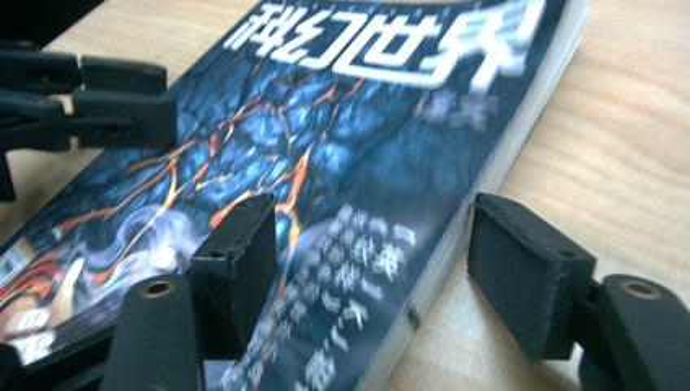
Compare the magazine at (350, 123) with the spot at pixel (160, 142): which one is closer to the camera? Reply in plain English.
I'd say the magazine at (350, 123).
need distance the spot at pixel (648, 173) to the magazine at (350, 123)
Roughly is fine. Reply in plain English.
Best guess: 4 inches.
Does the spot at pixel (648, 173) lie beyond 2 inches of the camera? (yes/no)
Yes.
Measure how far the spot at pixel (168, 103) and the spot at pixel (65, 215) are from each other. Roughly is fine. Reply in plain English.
About 3 inches.
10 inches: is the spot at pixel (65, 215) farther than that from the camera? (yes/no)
No.
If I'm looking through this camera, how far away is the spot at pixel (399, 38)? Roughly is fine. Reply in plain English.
Close to 6 inches.
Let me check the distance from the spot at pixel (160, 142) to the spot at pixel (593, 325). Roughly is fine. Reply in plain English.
7 inches
